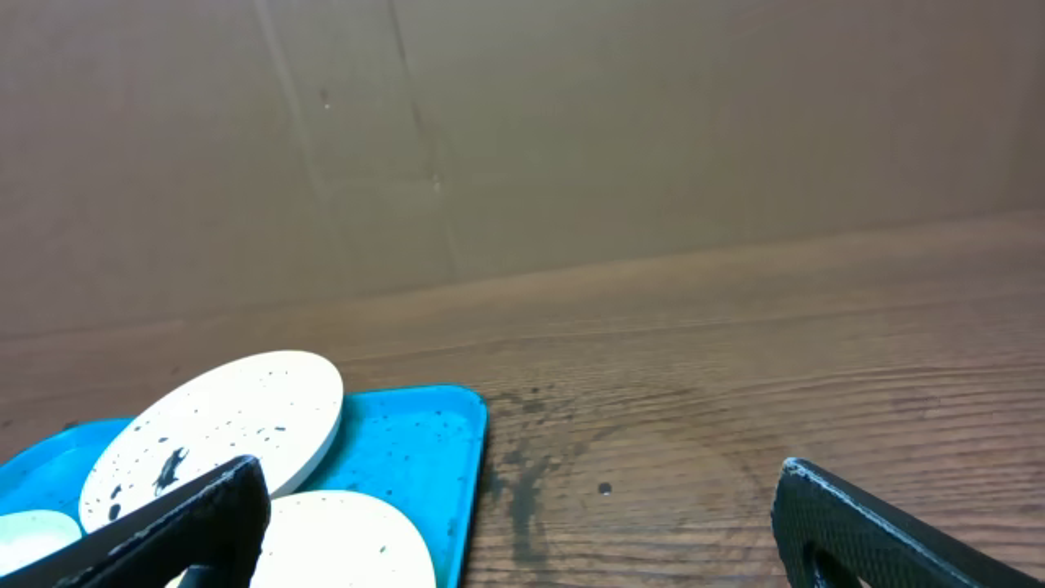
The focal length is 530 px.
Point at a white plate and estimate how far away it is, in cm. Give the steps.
Pixel: (221, 423)
Edge pixels: (100, 457), (341, 410)
Size in pixels = √((341 - 100)² + (457 - 410)²) = 246 px
Actual size ≈ 18.9 cm
Depth = focal length × actual size / size in pixels = 530 × 18.9 / 246 = 40.7 cm
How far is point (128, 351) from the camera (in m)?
0.645
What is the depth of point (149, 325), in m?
0.712
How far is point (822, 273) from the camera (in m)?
0.506
